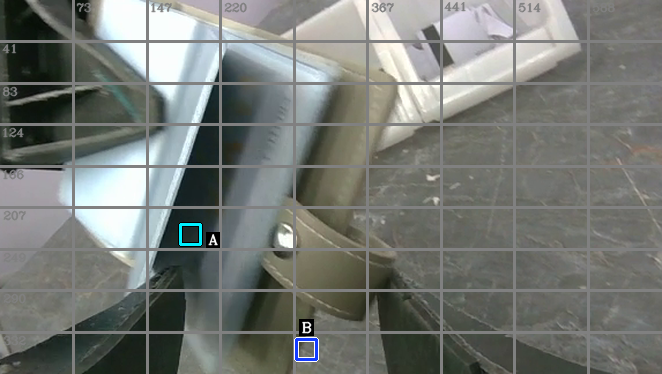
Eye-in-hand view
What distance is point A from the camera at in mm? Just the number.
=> 157
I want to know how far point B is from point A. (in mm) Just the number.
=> 206
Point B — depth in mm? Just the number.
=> 337
